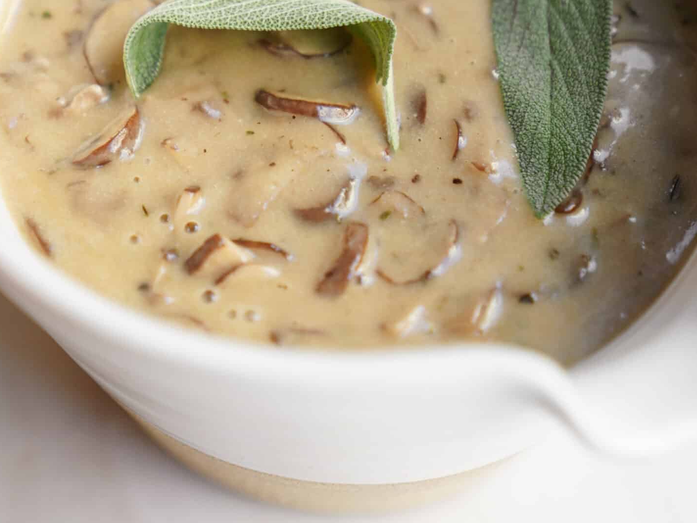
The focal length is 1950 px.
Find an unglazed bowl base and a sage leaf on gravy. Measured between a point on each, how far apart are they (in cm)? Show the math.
Unglazed bowl base: at (316, 490), depth ≈ 31.2 cm
Sage leaf on gravy: at (554, 55), depth ≈ 33.4 cm
Offset across the image ≈ 8.3 cm
Depth offset = 33.4 − 31.2 = 2.2 cm
Total distance = √(offset across the image² + depth offset²) = √(8.3² + 2.2²) = 8.6 cm
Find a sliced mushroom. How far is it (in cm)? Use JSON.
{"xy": [307, 108], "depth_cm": 33.0}
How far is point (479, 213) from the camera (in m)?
0.32
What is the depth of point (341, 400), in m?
0.26
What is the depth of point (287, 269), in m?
0.31
